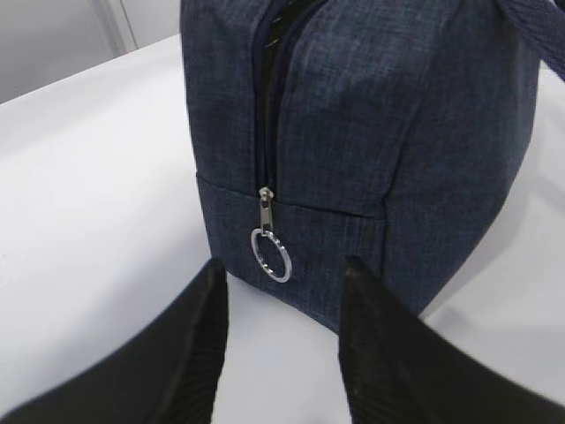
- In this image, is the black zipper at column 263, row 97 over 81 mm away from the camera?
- yes
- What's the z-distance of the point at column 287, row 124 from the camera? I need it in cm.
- 16.8 cm
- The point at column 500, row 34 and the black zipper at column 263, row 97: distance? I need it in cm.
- 9.0 cm
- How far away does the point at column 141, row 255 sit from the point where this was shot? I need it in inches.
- 12.6 in
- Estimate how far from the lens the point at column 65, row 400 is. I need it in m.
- 0.060 m
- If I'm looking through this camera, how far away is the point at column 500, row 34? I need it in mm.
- 155 mm
